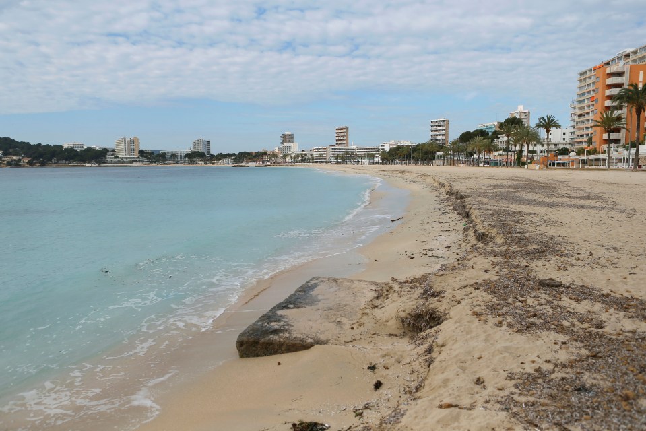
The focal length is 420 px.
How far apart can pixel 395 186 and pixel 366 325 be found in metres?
36.0

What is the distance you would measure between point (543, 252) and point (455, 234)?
175 inches

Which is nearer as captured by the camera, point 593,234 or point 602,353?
point 602,353

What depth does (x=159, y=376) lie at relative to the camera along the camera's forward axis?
204 inches

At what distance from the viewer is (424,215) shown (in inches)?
691

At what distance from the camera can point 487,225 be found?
1094 cm

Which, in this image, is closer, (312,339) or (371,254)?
(312,339)

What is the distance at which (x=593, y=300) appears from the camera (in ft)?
16.7

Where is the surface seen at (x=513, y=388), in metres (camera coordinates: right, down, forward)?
(1.47, 1.33, 3.20)

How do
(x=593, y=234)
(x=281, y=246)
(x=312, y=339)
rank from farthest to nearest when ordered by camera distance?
(x=281, y=246)
(x=593, y=234)
(x=312, y=339)

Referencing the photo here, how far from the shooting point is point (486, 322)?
4.57 m

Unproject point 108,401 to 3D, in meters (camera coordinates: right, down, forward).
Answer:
(-2.41, 2.09, 4.66)

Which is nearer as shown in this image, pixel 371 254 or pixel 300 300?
pixel 300 300

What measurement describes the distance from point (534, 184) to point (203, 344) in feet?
89.6

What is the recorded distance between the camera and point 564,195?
19297 millimetres

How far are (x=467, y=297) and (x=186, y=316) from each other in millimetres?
4710

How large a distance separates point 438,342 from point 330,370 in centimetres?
119

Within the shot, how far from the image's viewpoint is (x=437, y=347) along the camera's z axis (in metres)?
4.34

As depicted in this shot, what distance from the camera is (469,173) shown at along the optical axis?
48.5m

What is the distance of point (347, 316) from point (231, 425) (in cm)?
237

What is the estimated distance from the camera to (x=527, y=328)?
429 cm

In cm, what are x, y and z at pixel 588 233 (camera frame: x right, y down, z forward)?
(610, 41, 955)

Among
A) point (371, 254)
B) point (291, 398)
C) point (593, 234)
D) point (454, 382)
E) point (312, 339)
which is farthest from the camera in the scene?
point (371, 254)
